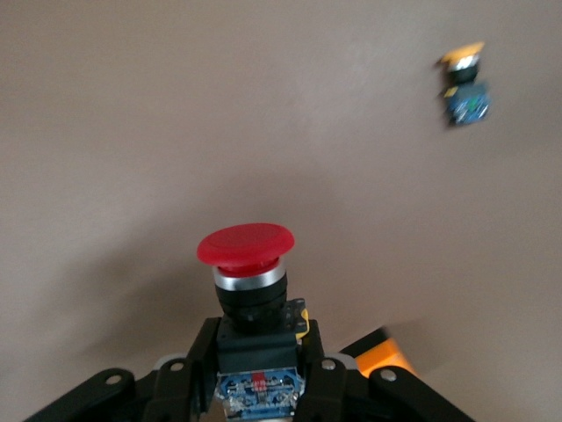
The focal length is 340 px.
Q: Depth of the surface at x=279, y=345 from the viewer in centimeters? Return JSON.
A: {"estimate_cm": 13}
Q: Estimate the real-world distance between the orange-capped button @ x=464, y=86 and the surface at x=349, y=319. Use centimeters. Return JSON.
A: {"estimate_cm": 31}
Q: What's the range from the camera to the orange-capped button @ x=464, y=86 in centimeters? Return JSON.
A: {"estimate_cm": 37}
Q: Depth reading at the surface at x=23, y=188 in centimeters? Return JSON.
A: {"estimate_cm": 43}
Q: Where along the depth axis is the surface at x=38, y=23, counting from the camera in centimeters? Return JSON.
A: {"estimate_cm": 39}
